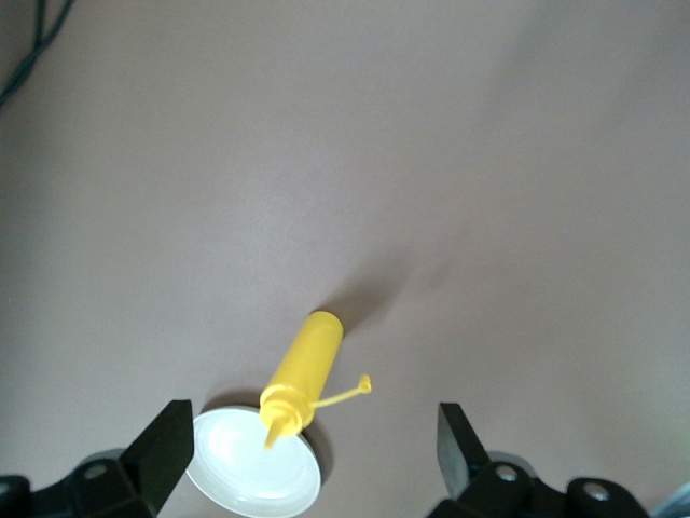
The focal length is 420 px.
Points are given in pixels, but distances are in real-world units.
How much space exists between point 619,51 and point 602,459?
0.430 m

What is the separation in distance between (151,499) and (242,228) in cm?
35.1

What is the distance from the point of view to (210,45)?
383 millimetres

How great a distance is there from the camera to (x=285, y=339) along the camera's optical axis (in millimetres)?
491

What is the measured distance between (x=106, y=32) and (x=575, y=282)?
512mm

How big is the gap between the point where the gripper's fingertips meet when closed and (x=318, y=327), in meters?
0.270

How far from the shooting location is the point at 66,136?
1.456 feet

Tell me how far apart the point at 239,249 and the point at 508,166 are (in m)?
0.285

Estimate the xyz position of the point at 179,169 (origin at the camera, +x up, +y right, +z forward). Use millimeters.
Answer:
(95, -176, 435)

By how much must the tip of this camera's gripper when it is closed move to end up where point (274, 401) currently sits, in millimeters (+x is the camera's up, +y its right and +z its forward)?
(-57, -50, 180)

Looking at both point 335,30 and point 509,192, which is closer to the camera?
point 335,30

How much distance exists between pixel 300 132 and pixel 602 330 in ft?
1.181

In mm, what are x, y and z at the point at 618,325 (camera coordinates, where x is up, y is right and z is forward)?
(-65, 271, 414)

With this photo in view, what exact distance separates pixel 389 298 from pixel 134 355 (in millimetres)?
352

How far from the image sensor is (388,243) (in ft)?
1.390

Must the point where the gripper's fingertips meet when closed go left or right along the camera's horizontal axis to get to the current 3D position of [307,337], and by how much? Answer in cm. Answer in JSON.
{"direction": "left", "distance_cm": 2.9}

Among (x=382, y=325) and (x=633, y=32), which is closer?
(x=633, y=32)

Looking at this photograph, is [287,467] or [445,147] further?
[287,467]

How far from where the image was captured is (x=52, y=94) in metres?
0.429

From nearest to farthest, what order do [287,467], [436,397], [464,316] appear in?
[464,316] < [436,397] < [287,467]

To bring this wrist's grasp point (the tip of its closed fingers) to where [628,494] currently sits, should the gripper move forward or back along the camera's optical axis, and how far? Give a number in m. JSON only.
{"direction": "back", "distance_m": 0.068}

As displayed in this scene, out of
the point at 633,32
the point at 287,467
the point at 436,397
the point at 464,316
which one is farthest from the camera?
the point at 287,467

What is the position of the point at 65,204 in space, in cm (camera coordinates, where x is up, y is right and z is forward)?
(6.5, -32.6, 47.7)

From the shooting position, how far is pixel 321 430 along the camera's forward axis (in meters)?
0.535

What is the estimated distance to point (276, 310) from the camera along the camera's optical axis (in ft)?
1.569

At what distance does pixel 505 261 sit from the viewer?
40.9 cm

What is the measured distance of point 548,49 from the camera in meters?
0.337
